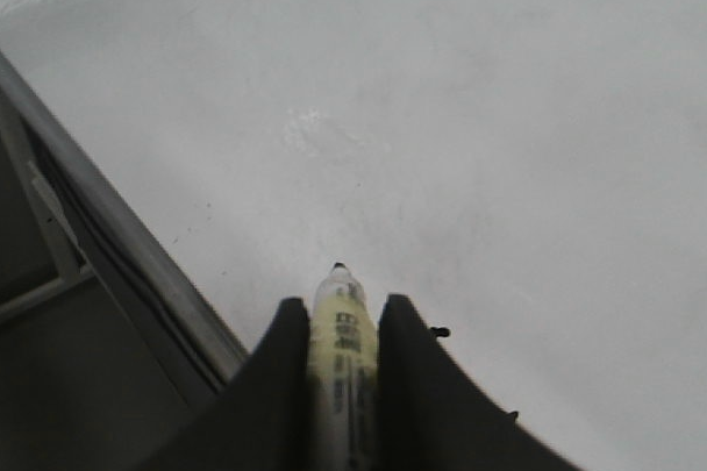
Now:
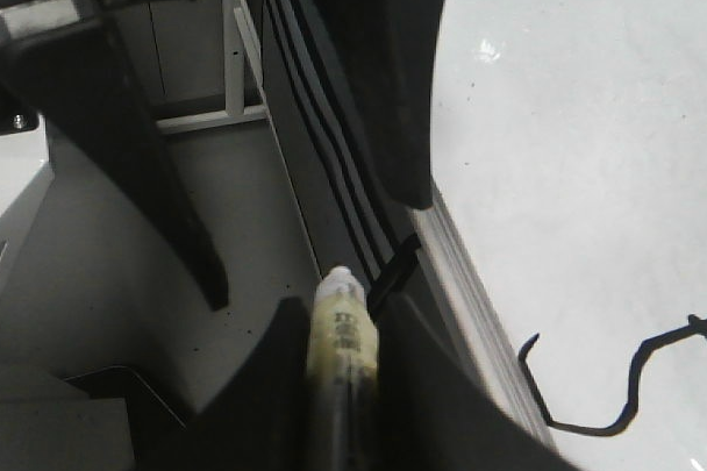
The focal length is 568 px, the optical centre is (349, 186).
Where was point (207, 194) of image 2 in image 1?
[65, 372]
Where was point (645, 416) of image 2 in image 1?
hidden
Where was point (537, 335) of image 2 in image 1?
hidden
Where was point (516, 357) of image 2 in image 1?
hidden
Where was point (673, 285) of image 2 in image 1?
hidden
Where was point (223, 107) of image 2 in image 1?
[56, 274]
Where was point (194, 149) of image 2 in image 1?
[38, 329]
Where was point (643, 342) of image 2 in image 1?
hidden
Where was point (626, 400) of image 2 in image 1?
hidden
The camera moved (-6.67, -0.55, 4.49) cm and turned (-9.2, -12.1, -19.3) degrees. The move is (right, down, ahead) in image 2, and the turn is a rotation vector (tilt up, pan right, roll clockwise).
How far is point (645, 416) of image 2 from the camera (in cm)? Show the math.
Match in image 1: hidden, so can't triangulate
Estimated depth ≈ 22.8 cm
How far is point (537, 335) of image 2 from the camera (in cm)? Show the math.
Match in image 1: hidden, so can't triangulate
Estimated depth ≈ 25.8 cm
